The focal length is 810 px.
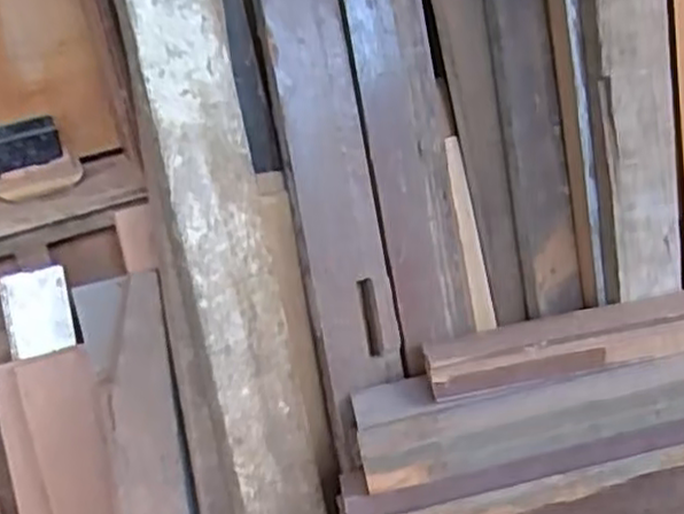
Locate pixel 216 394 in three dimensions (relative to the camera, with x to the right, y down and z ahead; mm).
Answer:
(-195, 213, 1271)

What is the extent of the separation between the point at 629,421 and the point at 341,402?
1.550 feet

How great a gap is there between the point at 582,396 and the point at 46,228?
3.024ft

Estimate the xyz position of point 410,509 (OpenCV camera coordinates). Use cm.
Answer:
(9.6, 35.4, 113.7)

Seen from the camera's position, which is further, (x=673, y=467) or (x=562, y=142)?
(x=562, y=142)

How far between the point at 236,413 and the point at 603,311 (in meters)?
0.614

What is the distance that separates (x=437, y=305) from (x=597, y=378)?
295mm

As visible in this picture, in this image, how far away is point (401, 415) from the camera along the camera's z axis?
1.266 m

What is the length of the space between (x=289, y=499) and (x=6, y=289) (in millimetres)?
601

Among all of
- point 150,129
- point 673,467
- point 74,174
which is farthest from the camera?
point 74,174

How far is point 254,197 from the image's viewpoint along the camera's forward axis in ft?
4.256

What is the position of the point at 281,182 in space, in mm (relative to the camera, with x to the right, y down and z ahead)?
(-102, -126, 1374)

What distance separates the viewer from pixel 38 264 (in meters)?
1.419

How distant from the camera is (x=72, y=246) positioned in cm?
147.9

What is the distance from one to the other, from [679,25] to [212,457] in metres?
1.098

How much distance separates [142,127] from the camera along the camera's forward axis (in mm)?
1266

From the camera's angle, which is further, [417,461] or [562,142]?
[562,142]

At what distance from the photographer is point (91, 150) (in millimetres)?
1399

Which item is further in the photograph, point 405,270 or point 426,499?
point 405,270

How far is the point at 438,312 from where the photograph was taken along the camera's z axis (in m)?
1.399

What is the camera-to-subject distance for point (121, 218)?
4.624 ft

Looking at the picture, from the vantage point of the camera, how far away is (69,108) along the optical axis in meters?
1.380

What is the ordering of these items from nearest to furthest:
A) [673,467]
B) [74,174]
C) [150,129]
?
[673,467], [150,129], [74,174]
